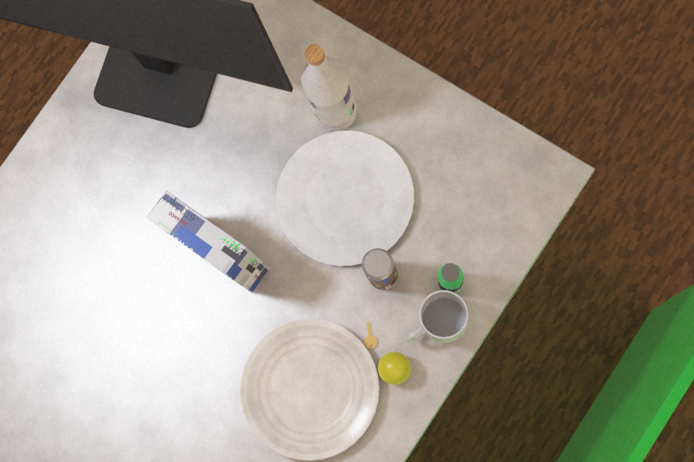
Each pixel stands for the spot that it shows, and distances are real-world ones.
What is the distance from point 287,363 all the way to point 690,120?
1.455 m

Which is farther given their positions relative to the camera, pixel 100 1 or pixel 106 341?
pixel 106 341

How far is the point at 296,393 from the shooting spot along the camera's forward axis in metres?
1.800

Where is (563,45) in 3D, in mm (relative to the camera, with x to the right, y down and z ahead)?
(590, -505, 2785)

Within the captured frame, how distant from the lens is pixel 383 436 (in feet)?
5.819

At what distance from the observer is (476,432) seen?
102.77 inches

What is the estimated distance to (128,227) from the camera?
6.220ft

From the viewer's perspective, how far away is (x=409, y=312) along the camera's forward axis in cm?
181.0

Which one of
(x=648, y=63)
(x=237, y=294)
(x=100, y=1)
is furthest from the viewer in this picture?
(x=648, y=63)

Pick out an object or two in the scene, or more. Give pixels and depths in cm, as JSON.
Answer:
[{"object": "monitor", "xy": [159, 40], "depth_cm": 170.6}, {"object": "ball", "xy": [394, 368], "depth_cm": 173.8}]

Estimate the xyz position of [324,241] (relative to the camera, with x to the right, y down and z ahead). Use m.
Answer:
(-0.041, 0.019, 1.843)

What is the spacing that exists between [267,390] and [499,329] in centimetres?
100.6

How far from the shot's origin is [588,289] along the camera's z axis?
265.0 cm

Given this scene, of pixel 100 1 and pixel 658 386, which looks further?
pixel 658 386

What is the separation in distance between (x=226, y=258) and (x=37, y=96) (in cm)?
151.4

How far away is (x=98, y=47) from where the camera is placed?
1.973 metres

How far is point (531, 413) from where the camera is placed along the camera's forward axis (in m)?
2.604

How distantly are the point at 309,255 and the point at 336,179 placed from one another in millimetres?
151
